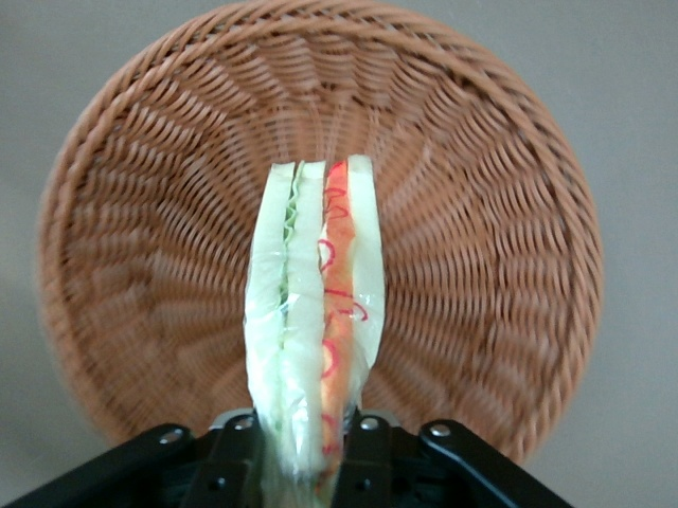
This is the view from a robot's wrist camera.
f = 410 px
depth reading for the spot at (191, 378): 27 cm.
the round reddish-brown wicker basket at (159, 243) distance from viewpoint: 26 cm.
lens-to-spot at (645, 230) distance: 25 cm.
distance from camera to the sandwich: 13 cm.
